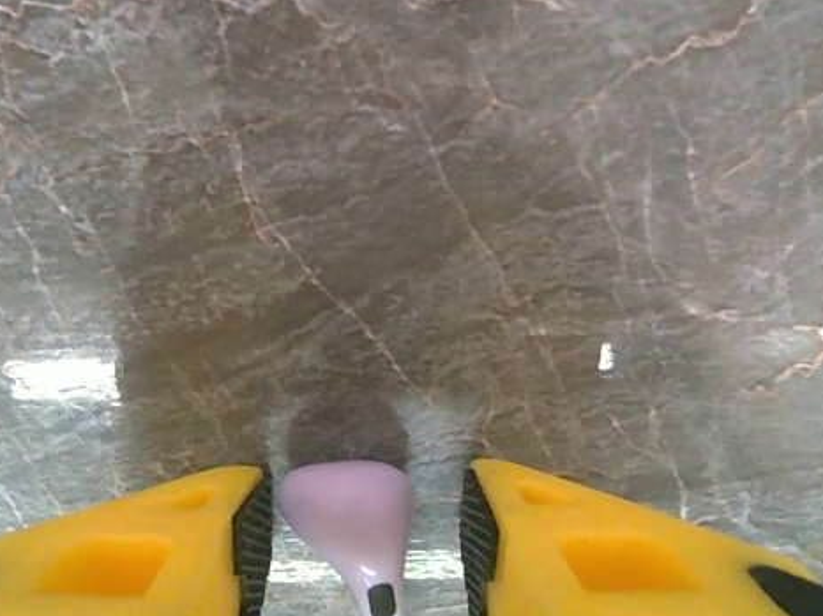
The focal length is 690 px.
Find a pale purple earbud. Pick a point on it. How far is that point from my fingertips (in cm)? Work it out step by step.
Where the fingertips would meet: at (364, 490), depth ≈ 9.3 cm
Pale purple earbud: at (348, 509), depth ≈ 8.4 cm
Forward = object depth - fingertip depth = 8.4 - 9.3 = -0.9 cm
Right of the fingertips ≈ -0.2 cm
Down from the fingertips ≈ -0.1 cm
Distance = √(forward² + right² + down²) = √((-0.9)² + (-0.2)² + (-0.1)²) = 0.9 cm
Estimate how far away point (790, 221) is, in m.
0.08
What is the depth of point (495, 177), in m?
0.07
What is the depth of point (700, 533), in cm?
6.9
